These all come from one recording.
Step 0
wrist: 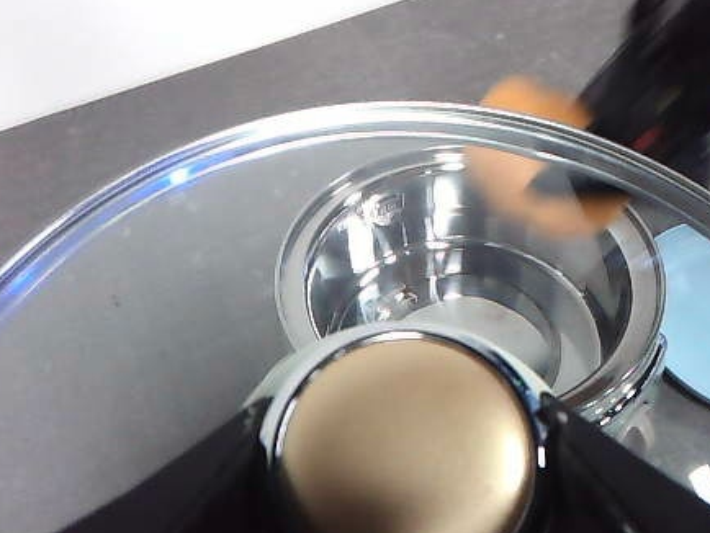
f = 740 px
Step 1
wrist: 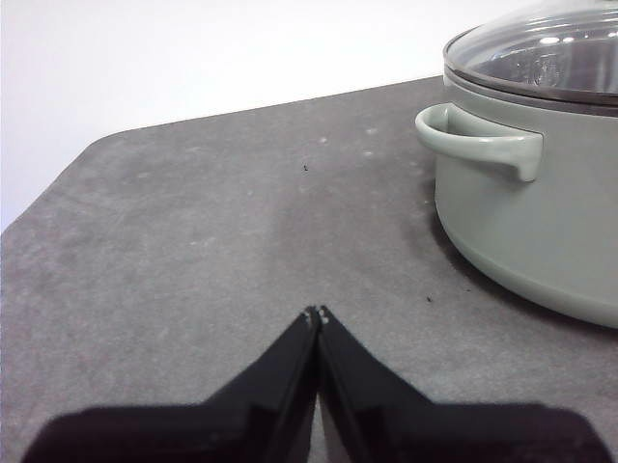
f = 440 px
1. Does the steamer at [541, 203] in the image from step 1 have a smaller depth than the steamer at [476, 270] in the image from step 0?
Yes
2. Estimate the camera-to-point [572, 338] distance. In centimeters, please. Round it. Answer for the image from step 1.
26cm
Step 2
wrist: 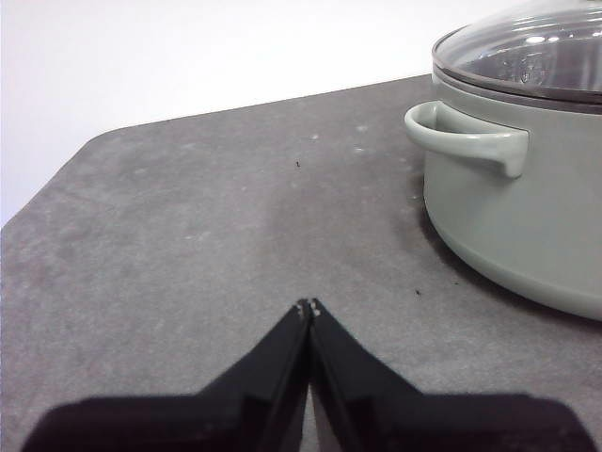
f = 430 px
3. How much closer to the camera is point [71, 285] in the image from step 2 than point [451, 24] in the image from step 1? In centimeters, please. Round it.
36cm
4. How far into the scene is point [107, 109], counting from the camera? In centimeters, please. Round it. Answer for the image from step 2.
73cm
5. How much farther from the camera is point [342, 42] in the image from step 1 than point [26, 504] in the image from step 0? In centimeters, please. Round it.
20cm
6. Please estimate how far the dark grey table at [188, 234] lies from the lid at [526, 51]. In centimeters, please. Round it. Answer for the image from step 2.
33cm
